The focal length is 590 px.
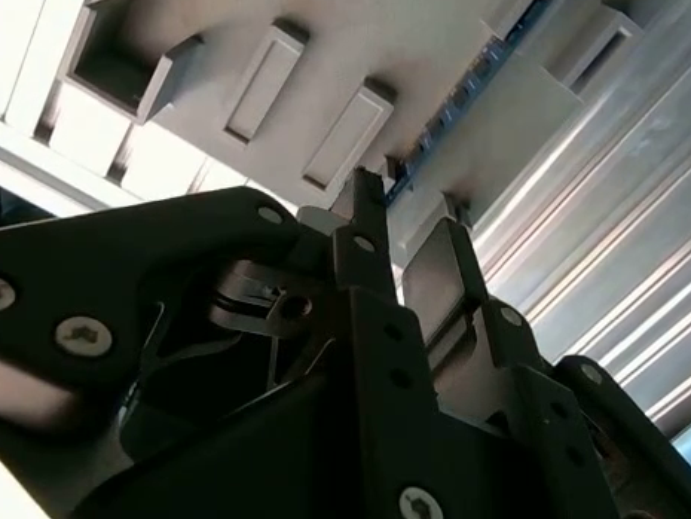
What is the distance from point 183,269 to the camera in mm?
96

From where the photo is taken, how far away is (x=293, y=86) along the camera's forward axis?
0.275 meters

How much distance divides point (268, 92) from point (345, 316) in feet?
0.643

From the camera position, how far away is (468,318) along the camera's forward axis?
129 millimetres

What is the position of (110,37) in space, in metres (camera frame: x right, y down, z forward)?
(-0.103, -0.097, 0.260)

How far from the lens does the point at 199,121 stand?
287mm

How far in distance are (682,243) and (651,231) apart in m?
0.020

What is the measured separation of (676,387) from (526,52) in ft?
0.781

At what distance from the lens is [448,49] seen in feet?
0.863

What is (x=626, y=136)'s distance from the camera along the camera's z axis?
0.285 metres

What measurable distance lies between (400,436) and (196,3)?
0.239 m

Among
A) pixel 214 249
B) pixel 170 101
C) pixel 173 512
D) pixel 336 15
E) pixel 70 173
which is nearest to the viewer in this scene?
pixel 173 512

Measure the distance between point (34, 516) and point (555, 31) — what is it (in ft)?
0.863

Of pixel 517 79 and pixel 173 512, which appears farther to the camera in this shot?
pixel 517 79

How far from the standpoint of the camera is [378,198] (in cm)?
14.5

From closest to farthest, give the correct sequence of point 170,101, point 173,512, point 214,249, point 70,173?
point 173,512 < point 214,249 < point 170,101 < point 70,173

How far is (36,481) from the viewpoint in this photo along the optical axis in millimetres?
65

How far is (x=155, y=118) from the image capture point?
11.34 inches

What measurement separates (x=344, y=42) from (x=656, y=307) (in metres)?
0.230

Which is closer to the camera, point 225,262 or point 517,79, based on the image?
point 225,262

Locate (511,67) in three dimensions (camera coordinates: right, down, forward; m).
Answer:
(0.075, -0.087, 0.265)

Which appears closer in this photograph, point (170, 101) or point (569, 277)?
point (170, 101)

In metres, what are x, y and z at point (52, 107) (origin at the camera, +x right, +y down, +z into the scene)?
(-0.146, -0.076, 0.295)
